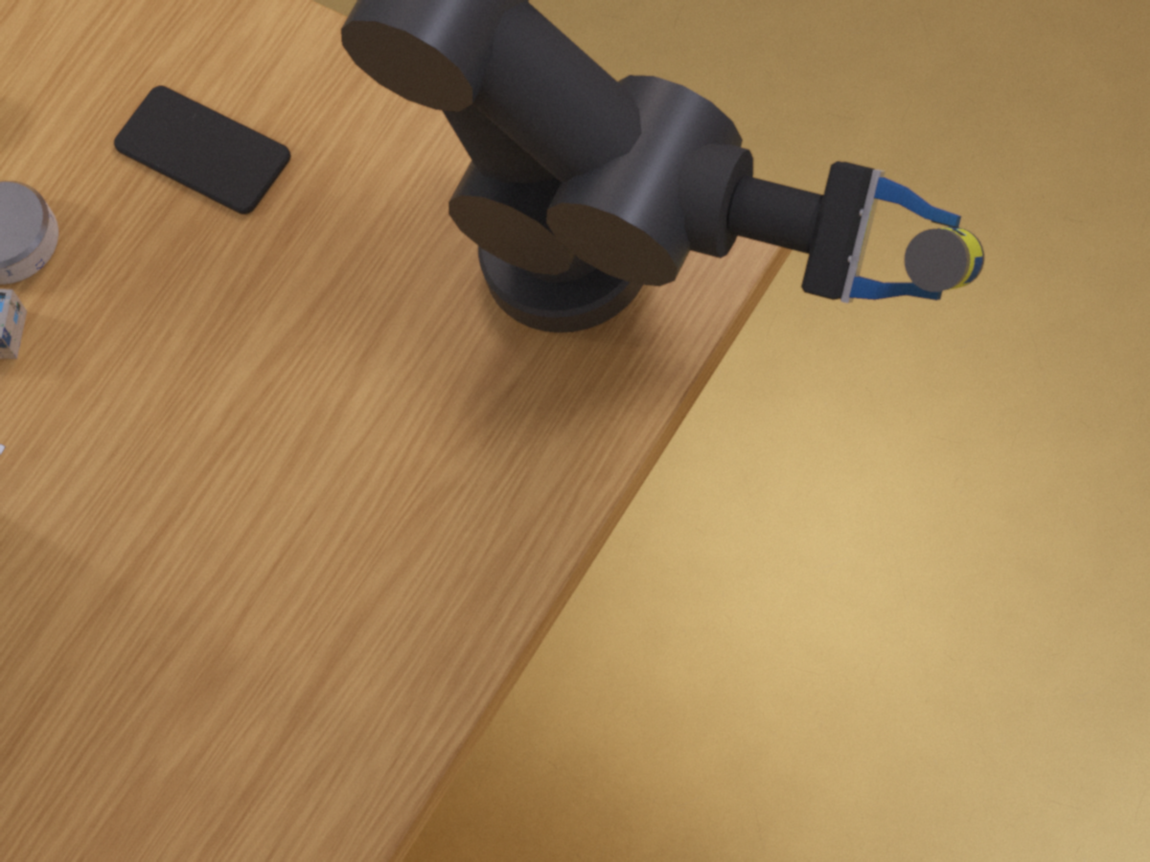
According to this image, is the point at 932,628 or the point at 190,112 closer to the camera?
the point at 190,112

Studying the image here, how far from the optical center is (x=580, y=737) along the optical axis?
9.997 ft

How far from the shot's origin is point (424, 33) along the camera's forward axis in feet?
6.664

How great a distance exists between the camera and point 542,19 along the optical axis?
2.100 metres

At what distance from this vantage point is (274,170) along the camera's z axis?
247.2 centimetres

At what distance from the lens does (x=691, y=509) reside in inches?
123.60

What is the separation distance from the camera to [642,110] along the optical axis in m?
2.119

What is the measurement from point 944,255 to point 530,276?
1.426 feet

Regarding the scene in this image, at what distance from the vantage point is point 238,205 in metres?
2.462

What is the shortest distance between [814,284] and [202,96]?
671 mm

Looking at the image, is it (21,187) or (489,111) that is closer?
(489,111)

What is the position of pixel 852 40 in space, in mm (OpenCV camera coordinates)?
(316, -445, 3360)

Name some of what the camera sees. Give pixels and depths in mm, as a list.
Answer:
- phone [202,149]: 2492 mm

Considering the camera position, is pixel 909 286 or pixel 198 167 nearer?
pixel 909 286

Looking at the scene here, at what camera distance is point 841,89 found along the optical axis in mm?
3334

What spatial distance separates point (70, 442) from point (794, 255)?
109.4 cm

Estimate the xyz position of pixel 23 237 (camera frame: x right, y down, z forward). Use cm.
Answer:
(-45.8, -16.1, 244.9)

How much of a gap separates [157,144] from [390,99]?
20.2 centimetres
